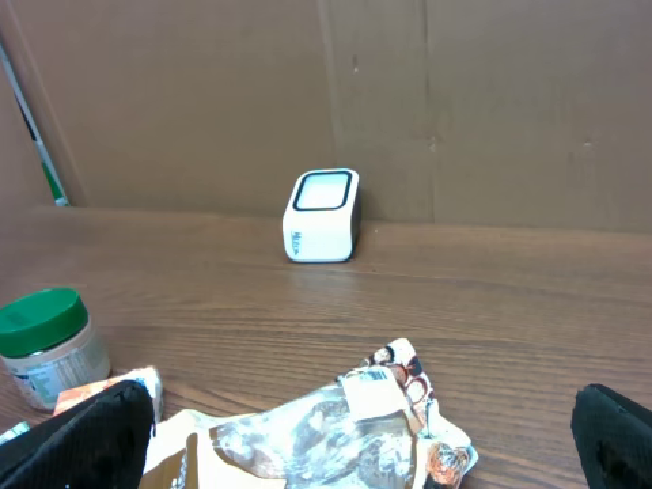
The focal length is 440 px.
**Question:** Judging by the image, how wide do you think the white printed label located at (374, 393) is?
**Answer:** 37 mm

